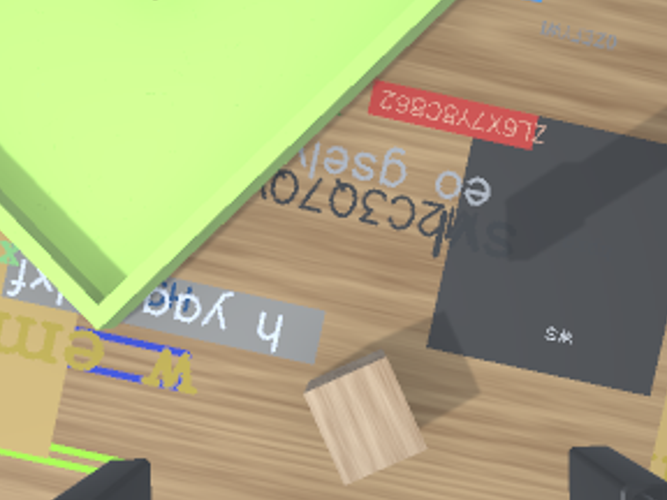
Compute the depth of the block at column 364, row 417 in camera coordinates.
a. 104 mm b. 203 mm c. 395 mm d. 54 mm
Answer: b
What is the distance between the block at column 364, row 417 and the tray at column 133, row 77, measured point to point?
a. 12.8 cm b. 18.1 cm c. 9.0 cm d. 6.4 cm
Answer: b
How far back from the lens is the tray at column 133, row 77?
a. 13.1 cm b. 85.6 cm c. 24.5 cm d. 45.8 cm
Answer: c
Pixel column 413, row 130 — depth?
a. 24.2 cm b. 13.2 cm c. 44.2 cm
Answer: a
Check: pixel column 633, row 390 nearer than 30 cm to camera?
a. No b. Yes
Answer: b
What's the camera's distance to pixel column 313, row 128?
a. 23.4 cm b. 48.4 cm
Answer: a
